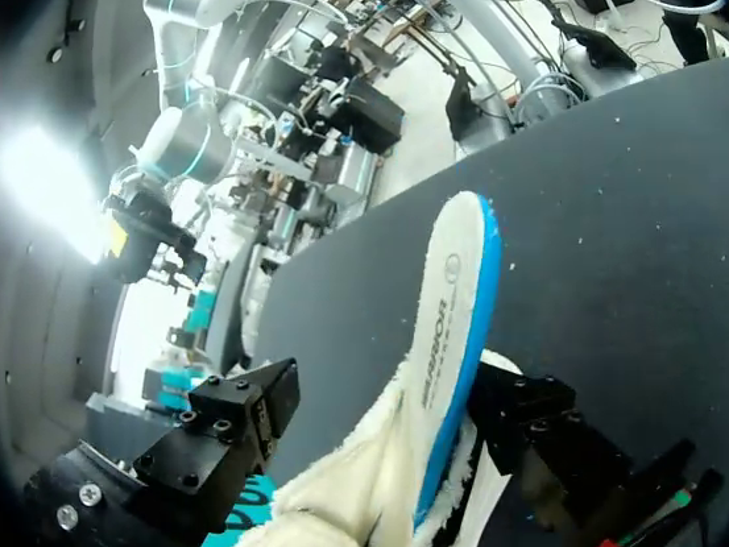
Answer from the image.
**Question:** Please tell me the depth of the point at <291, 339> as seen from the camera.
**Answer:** About 417 mm.

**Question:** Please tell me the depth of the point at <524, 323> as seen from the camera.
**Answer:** About 144 mm.

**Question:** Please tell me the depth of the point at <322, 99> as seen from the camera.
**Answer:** About 1921 mm.

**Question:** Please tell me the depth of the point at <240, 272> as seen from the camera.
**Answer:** About 1194 mm.

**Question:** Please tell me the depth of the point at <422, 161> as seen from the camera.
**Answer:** About 1608 mm.

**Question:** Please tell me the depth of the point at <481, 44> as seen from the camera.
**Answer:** About 1474 mm.

